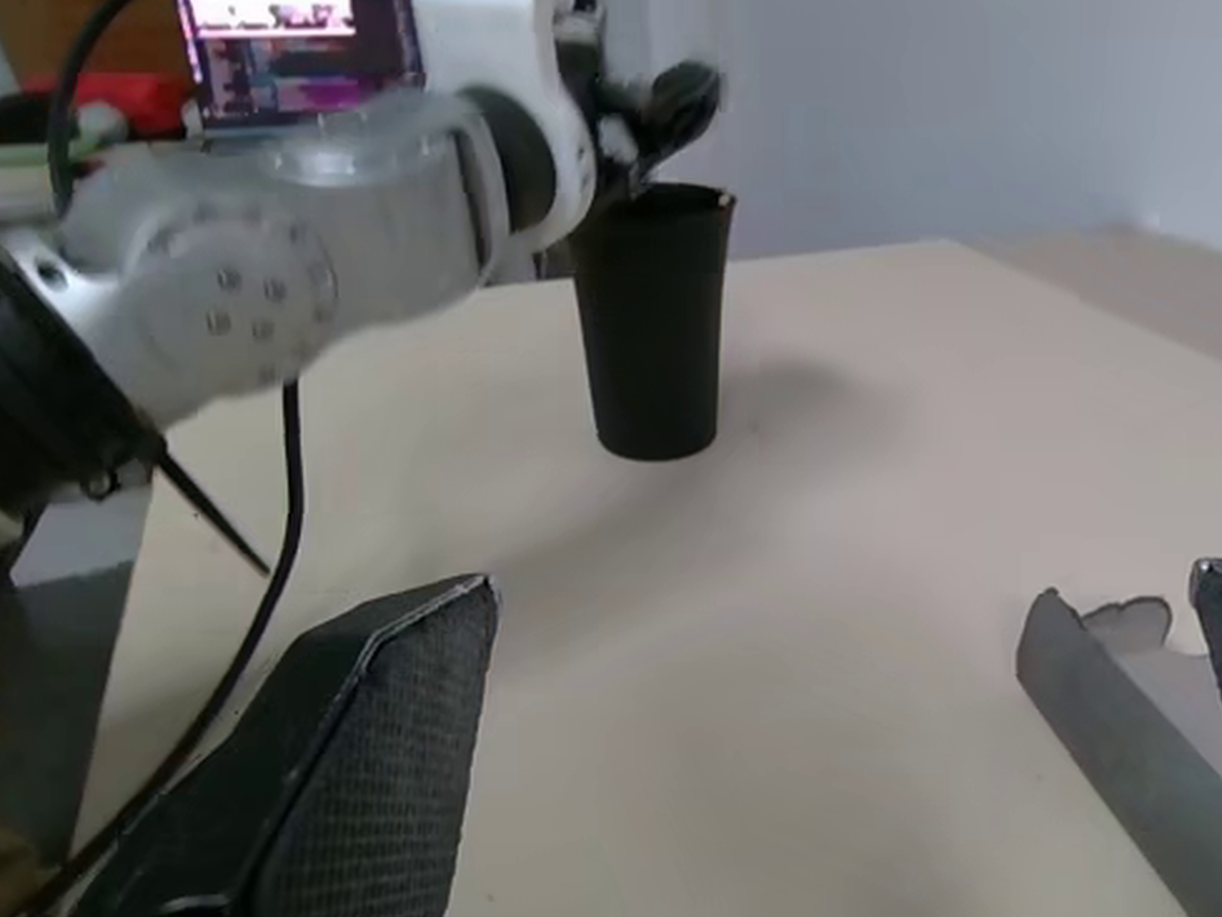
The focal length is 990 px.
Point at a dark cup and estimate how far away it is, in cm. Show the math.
Position in the image: (622, 289)
Edges: (581, 316), (720, 327)
Size in the image = sqrt((720 - 581)^2 + (327 - 316)^2) = 139 px
Physical size: about 6.4 cm
Depth = focal length * physical size / size in the image = 990 * 6.4 / 139 = 45.6 cm
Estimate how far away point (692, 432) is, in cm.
47.4
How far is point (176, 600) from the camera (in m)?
0.37
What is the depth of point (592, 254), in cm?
41.1
